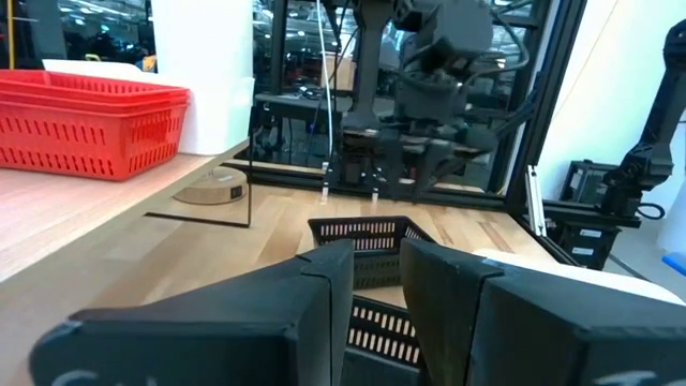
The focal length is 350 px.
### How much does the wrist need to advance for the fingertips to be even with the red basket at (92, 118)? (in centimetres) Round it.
Close to 17 cm.

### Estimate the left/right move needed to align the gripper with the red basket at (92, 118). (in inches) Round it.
For the red basket at (92, 118): 8 in to the left.

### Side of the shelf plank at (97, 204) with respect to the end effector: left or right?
That's left.

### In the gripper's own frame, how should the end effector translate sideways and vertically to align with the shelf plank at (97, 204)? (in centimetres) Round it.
The sideways and vertical offset from the gripper's axis to the shelf plank at (97, 204) is 19 cm to the left and 4 cm down.

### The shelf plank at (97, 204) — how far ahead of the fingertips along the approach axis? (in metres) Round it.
It's 0.14 m.

